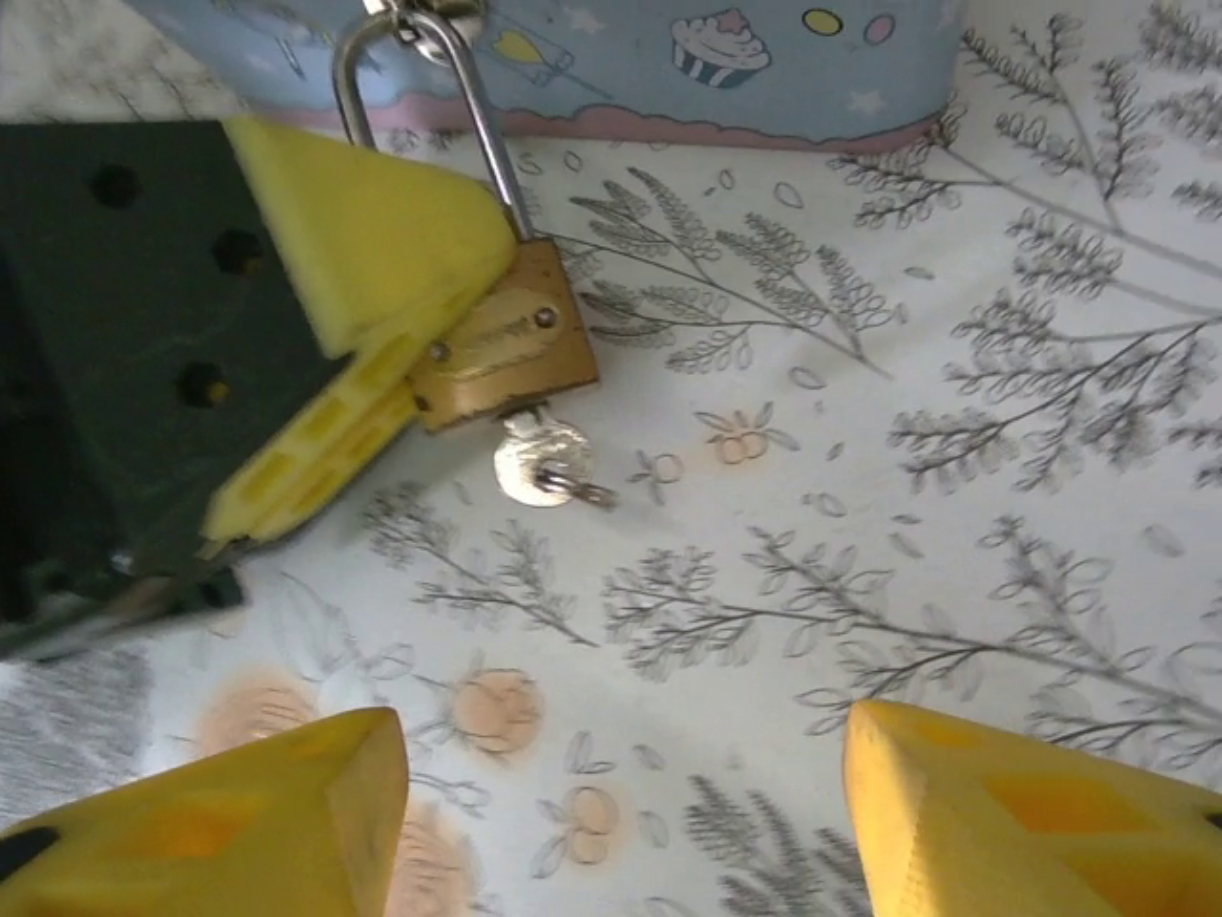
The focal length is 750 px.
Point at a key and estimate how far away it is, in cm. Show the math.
Position in the image: (539, 465)
Opposite edges: (555, 504), (559, 422)
Span in pixels = √((559 - 555)² + (504 - 422)²) = 82 px
Actual span ≈ 1.4 cm
Depth = focal length × actual span / span in pixels = 750 × 1.4 / 82 = 12.8 cm
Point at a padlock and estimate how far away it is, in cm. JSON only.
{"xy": [501, 344], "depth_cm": 11.7}
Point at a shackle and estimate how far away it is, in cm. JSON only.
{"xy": [491, 144], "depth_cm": 12.5}
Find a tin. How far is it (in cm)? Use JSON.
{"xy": [764, 79], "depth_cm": 12.7}
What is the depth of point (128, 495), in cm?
8.8
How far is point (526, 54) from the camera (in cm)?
13.6
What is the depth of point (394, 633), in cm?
15.5
